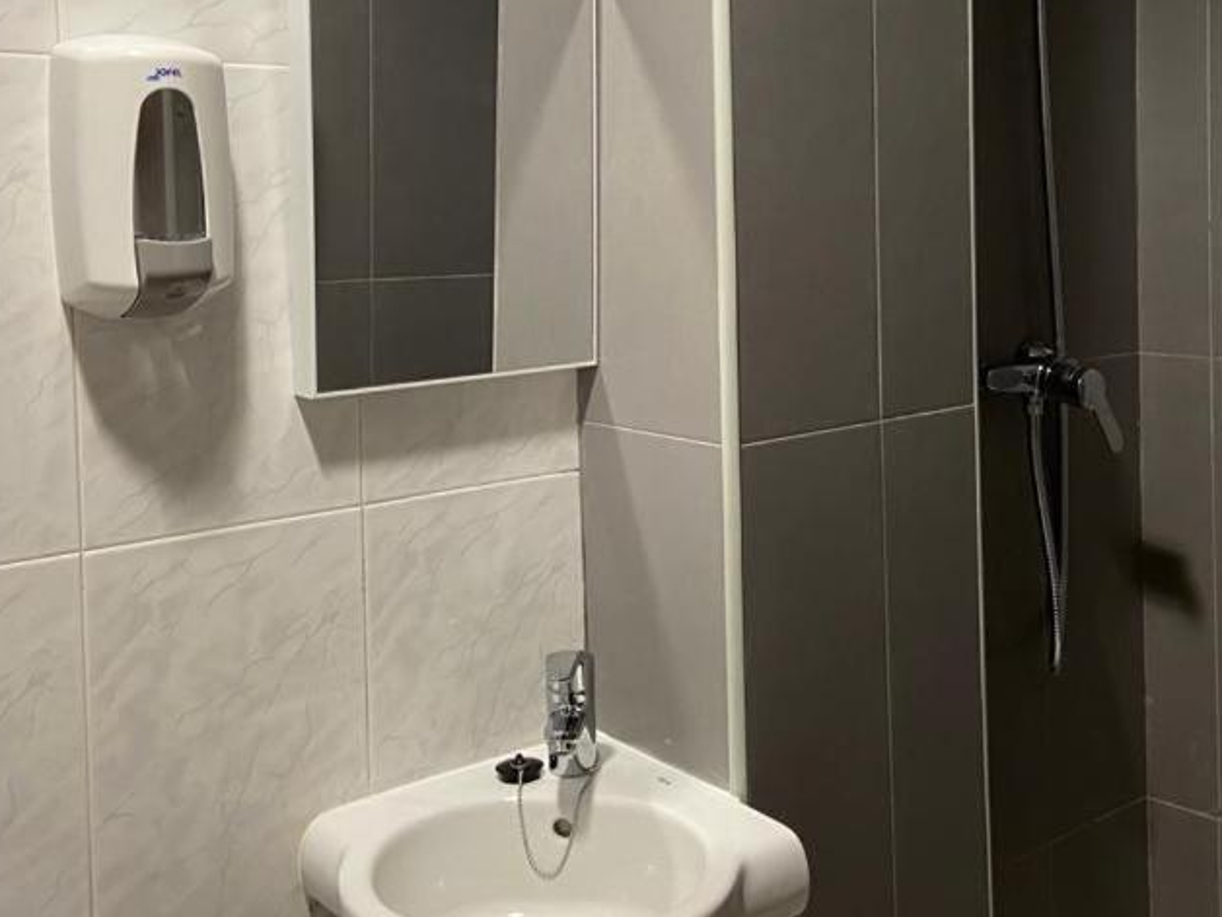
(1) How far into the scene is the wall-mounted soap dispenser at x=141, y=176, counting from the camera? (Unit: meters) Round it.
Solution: 1.44 meters.
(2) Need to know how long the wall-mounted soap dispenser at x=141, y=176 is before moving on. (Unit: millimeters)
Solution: 210 millimeters.
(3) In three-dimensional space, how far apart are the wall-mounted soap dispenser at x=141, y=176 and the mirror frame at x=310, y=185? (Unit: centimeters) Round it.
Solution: 16 centimeters.
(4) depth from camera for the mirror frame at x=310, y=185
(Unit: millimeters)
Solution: 1565 millimeters.
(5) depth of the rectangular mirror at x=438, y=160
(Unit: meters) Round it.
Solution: 1.65 meters.
